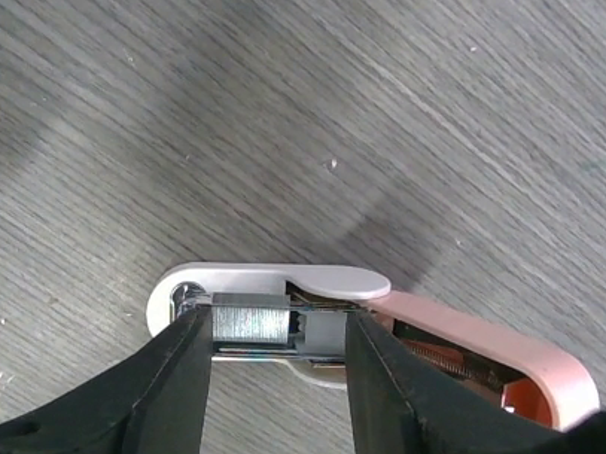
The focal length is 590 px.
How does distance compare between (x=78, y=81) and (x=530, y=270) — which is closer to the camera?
(x=78, y=81)

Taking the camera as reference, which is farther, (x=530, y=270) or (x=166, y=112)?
(x=530, y=270)

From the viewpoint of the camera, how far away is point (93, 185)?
15.9 cm

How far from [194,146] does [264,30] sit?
3.6cm

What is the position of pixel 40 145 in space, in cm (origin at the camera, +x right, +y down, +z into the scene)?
(-7.0, -2.2, 15.5)

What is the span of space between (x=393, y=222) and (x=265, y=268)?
4.0 centimetres

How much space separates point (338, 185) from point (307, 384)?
6.2 centimetres

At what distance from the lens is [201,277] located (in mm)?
160

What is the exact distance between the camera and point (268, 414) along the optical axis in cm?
17.9

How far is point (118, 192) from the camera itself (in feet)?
0.526

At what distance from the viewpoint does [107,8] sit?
151 mm

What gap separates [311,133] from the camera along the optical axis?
164 mm

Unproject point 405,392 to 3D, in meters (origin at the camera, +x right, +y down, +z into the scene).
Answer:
(0.016, 0.026, 0.090)

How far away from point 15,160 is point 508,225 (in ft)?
0.464

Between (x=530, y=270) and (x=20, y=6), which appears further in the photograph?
(x=530, y=270)

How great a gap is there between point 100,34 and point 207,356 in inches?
3.43

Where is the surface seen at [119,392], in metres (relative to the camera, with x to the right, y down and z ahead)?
(-0.028, 0.026, 0.089)

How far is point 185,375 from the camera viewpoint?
10.9 cm

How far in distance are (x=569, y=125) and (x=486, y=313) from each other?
0.061m

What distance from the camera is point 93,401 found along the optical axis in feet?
0.279

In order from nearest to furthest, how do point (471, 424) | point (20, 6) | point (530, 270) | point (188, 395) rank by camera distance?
point (471, 424)
point (188, 395)
point (20, 6)
point (530, 270)

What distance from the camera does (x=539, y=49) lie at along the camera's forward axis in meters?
0.168

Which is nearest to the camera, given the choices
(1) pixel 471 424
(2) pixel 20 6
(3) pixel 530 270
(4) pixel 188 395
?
(1) pixel 471 424
